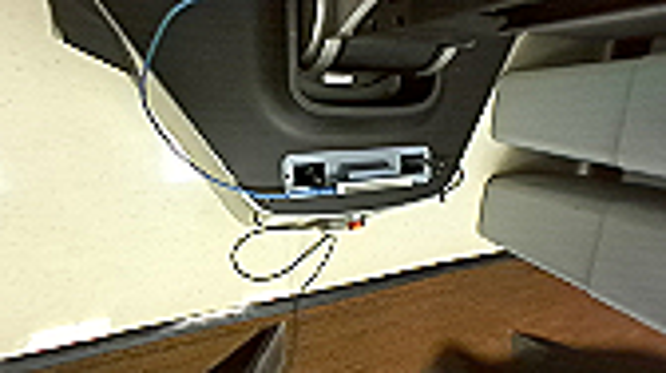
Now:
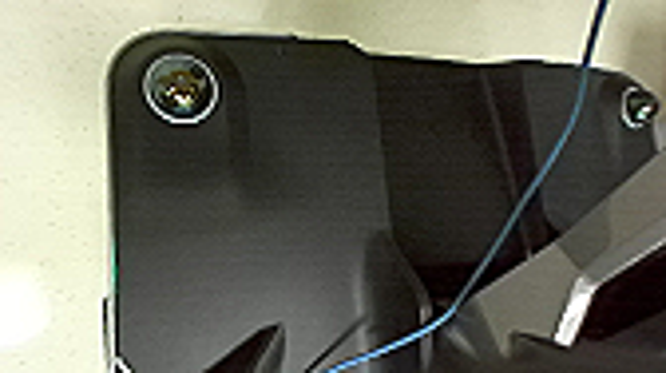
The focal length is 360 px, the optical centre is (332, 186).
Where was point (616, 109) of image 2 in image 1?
out of view
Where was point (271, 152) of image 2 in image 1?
out of view
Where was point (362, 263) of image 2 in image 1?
out of view
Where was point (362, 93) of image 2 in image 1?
out of view
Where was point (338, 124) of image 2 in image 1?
out of view
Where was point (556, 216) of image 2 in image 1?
out of view
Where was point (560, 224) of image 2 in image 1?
out of view
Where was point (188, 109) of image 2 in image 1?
out of view
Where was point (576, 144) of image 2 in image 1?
out of view
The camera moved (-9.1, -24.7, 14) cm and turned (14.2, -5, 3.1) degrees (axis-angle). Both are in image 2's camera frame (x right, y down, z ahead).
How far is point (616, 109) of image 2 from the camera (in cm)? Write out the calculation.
In image 1: out of view, so can't triangulate
Depth ≈ 46.5 cm
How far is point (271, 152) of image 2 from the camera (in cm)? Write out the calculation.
In image 1: out of view, so can't triangulate
Depth ≈ 30.9 cm
